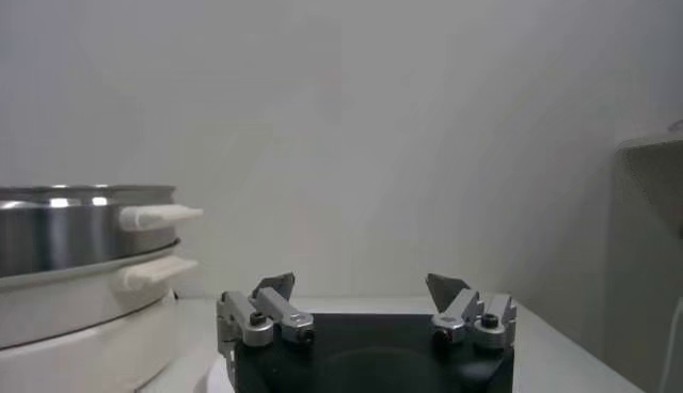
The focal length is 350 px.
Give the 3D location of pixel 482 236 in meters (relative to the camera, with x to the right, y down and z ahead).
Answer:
(0.278, 0.078, 0.706)

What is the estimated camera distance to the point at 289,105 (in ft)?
2.252

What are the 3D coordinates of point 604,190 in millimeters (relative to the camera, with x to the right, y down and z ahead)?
(526, -15, 703)

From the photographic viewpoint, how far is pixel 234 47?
68.1 centimetres

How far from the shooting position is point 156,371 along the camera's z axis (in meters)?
0.399

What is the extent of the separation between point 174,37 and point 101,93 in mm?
187

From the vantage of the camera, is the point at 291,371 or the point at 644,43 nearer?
the point at 291,371

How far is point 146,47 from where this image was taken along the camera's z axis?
27.01 inches

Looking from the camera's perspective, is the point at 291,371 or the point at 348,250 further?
the point at 348,250

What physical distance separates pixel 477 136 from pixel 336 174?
11.42 inches

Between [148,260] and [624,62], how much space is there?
2.924ft

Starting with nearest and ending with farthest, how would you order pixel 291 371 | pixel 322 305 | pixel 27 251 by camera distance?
pixel 291 371, pixel 27 251, pixel 322 305

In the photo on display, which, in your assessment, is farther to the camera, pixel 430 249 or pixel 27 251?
pixel 430 249

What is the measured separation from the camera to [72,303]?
31.6cm

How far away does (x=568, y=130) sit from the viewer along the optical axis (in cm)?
69.4

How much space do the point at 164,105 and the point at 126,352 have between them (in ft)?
1.645

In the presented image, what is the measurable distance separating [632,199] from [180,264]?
83.6cm

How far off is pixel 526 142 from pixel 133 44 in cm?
80.6

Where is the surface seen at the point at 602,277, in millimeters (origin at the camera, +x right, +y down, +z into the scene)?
(531, 163, 715)

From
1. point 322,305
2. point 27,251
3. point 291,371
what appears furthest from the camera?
point 322,305

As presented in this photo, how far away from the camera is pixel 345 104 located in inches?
27.01

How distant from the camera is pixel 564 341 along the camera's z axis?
1.594 ft

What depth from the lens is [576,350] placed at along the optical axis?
45.7 centimetres
